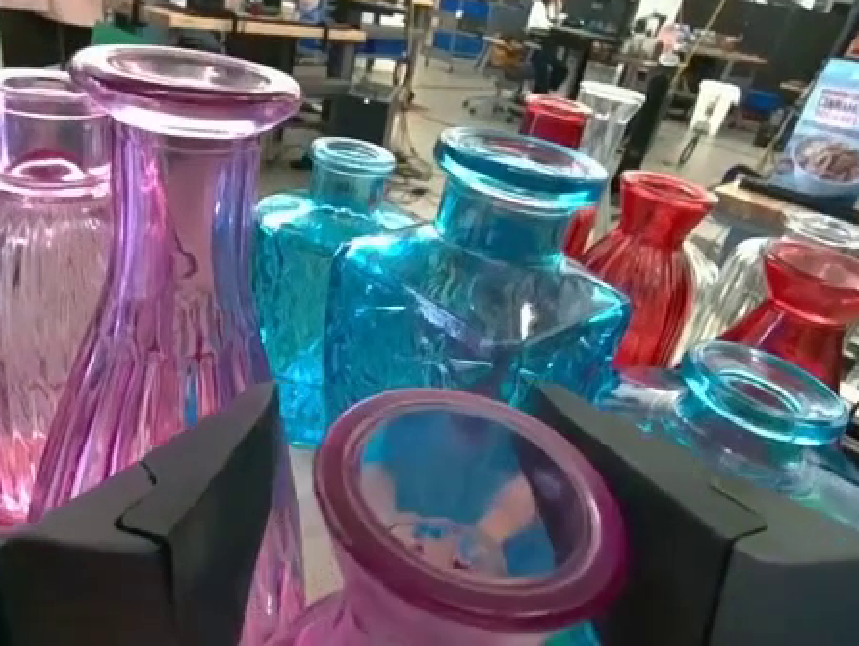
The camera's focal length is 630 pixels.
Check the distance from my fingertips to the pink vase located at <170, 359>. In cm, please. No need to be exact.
4 cm
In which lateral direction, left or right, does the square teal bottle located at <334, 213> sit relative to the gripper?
left
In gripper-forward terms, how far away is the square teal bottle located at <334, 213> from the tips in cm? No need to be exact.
11 cm
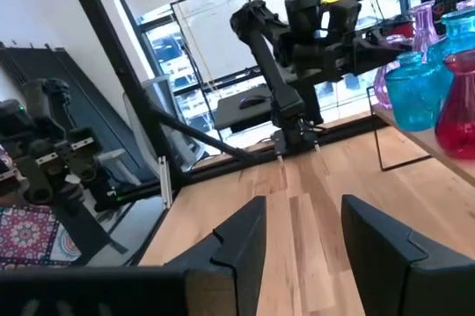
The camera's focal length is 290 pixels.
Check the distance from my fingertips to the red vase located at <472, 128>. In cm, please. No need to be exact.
24 cm
